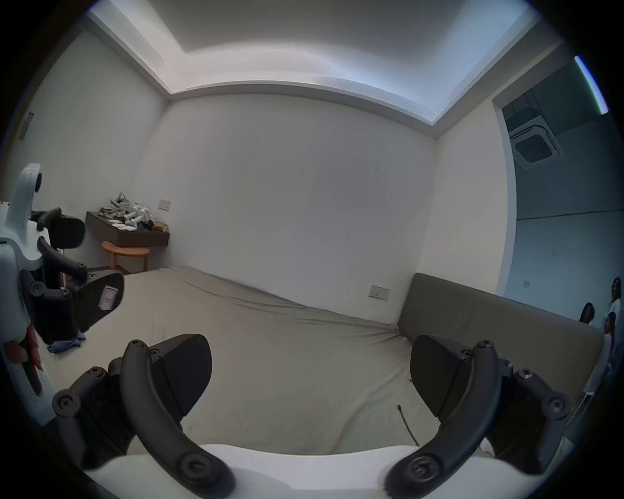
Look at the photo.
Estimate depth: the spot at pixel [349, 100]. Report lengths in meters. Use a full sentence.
The photo places the spot at pixel [349, 100] at a depth of 1.31 metres.
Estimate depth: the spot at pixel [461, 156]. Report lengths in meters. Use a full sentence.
The z-distance from the camera to the spot at pixel [461, 156] is 1.00 metres.
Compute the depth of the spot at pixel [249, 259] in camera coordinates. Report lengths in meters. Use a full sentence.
Seen from the camera, the spot at pixel [249, 259] lies at a depth of 1.44 metres.
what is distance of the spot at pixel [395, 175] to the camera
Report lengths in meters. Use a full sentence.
The camera is separated from the spot at pixel [395, 175] by 1.41 metres.
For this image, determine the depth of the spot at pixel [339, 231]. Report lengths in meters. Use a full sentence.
From the viewpoint of this photo, the spot at pixel [339, 231] is 1.43 metres away.
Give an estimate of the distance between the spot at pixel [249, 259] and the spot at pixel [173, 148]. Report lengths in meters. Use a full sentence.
From the spot at pixel [249, 259] to the spot at pixel [173, 148] it is 1.51 metres.
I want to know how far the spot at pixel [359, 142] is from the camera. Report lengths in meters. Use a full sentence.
The spot at pixel [359, 142] is at a depth of 1.40 metres.
